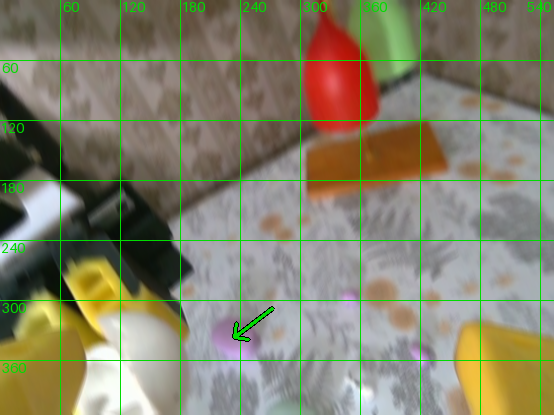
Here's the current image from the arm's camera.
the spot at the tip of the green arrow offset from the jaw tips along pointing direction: 28 cm.
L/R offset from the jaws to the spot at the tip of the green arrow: Left: 4 cm.
